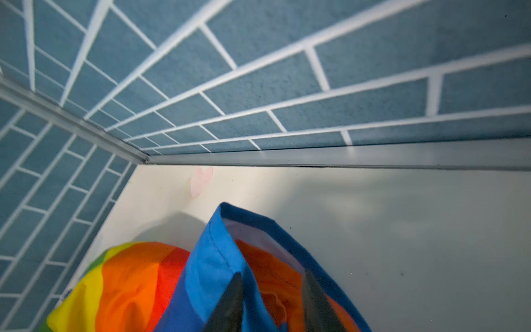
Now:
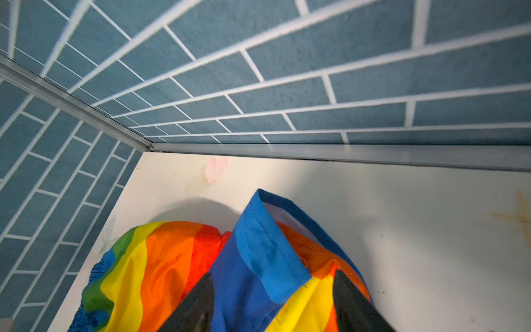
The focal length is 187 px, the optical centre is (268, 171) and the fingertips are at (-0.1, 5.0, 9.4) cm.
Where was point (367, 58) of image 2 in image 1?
[364, 10]
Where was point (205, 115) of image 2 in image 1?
[187, 120]
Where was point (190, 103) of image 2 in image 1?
[168, 106]
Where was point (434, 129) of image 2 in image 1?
[470, 117]
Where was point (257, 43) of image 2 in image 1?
[216, 12]
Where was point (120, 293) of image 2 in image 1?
[68, 328]
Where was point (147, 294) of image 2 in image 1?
[102, 330]
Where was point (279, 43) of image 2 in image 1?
[243, 6]
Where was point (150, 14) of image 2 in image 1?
out of view
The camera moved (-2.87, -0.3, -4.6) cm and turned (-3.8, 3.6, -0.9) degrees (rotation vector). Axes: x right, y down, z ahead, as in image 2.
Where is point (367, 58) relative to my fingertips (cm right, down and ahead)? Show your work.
In image 1: (364, 10)
Lens distortion: small
Without the rotation = (364, 10) rotated by (3.8, -3.6, 0.9) degrees = (358, -6)
Shift in y = -6 - 58 = -64 px
Pixels from centre = -6 - 171 = -177 px
Depth = (focal length · move down - pixels from centre · move ahead) / shift = (187 · (-0.3) - (-177) · (-4.6)) / (-64) = (-56.1 - 814.2) / (-64) = -870.3 / (-64) = 13.6 cm
Right of the camera ≈ 7.2 cm
Down from the camera ≈ -7.7 cm
Offset = (right, down, depth) - fingertips = (7.2, -7.7, 13.6) - (-0.1, 5.0, 9.4) = (7.3, -12.7, 4.2) cm
Would closing now pinch that exact spot? no
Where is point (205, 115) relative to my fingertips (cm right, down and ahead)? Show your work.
In image 1: (187, 120)
Lens distortion: small
Without the rotation = (187, 120) rotated by (3.8, -3.6, 0.9) degrees = (172, 103)
Shift in x = 172 - 205 = -33 px
Pixels from centre = 172 - 268 = -96 px
Depth = (focal length · move right - pixels from centre · move ahead) / shift = (187 · (-2.87) - (-96) · (-4.6)) / (-33) = (-536.69 - 441.6) / (-33) = -978.29 / (-33) = 29.6 cm
Right of the camera ≈ -10.1 cm
Down from the camera ≈ -8.3 cm
Offset = (right, down, depth) - fingertips = (-10.1, -8.3, 29.6) - (-0.1, 5.0, 9.4) = (-10.0, -13.3, 20.2) cm
Would closing now pinch that exact spot? no
